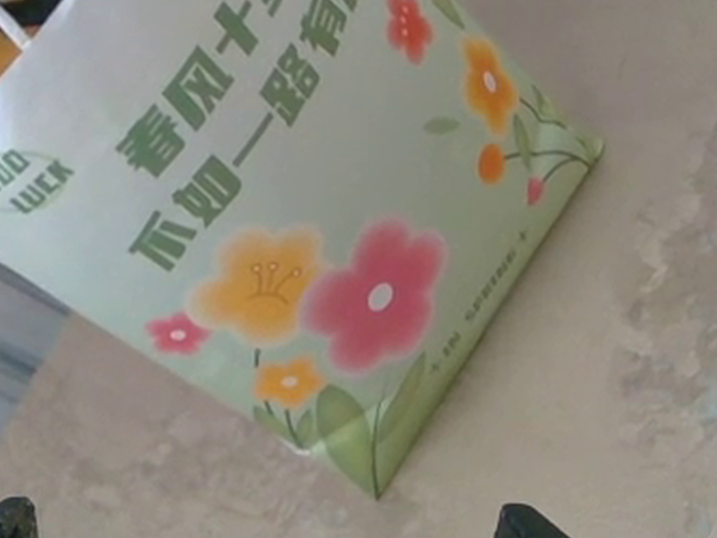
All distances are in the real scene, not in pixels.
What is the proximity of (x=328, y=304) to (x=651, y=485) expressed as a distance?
14.0 centimetres

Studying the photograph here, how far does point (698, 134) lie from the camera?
1.311 ft

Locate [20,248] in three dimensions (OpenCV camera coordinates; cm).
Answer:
(-11.3, -0.7, 27.2)

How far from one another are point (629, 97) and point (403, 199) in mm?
164

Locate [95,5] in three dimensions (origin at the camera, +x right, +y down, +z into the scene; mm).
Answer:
(-77, -77, 240)

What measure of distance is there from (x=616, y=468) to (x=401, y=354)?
3.73 inches

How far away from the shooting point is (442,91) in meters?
0.339

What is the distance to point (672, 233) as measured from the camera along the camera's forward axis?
0.382 m

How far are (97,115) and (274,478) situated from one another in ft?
0.884

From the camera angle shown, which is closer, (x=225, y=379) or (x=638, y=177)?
(x=225, y=379)

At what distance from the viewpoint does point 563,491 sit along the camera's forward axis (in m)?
0.357

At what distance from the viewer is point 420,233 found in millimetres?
348

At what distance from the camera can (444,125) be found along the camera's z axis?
34.2cm

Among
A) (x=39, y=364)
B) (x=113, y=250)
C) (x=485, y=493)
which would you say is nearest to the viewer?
(x=113, y=250)

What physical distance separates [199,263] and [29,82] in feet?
0.294

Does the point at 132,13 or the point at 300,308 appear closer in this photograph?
the point at 132,13

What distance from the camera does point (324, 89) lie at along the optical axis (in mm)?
295

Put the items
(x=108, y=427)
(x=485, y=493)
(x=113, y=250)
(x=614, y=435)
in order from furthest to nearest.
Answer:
(x=108, y=427) > (x=485, y=493) > (x=614, y=435) > (x=113, y=250)

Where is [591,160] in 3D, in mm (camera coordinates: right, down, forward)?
(110, -52, 420)

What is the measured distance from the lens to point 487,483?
38.0cm

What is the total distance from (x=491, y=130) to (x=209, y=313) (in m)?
0.143

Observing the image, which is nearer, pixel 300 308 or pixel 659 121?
pixel 300 308

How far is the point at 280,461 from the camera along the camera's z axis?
18.43 inches
